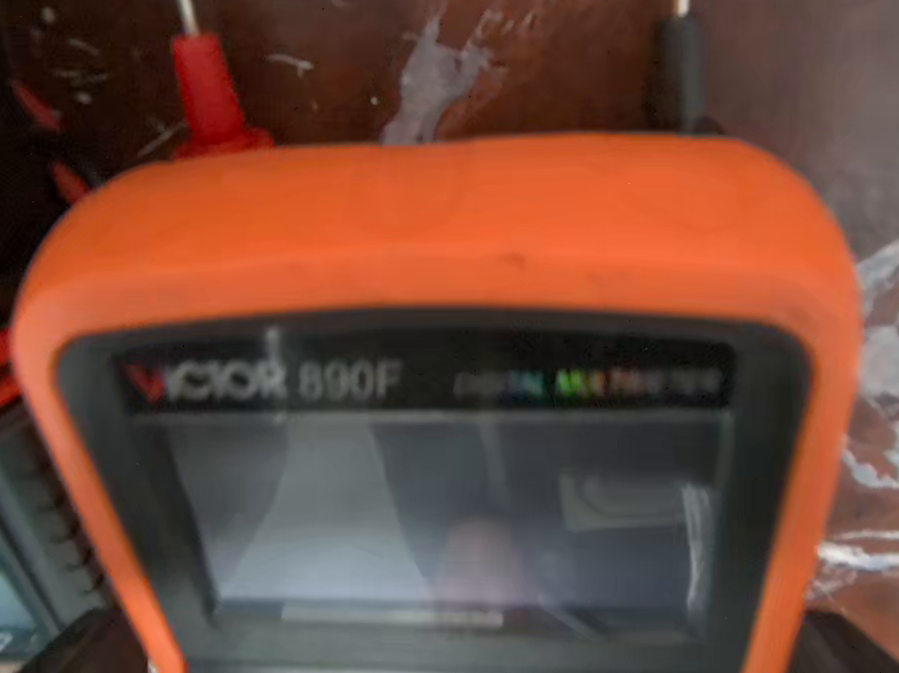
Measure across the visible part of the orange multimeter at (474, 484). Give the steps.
True size ≈ 7.6 cm
Edge pixels: (68, 491), (835, 478)
Size in pixels = √((835 - 68)² + (491 - 478)²) = 767 px
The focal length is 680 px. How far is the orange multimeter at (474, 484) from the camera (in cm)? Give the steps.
Distance = focal length × true size / size in pixels = 680 × 7.6 / 767 = 6.7 cm
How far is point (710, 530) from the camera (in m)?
0.067
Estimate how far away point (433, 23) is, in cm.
8.9
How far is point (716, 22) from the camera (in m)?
0.086
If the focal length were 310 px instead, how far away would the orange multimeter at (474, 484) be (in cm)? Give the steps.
Distance = focal length × true size / size in pixels = 310 × 7.6 / 767 = 3.1 cm
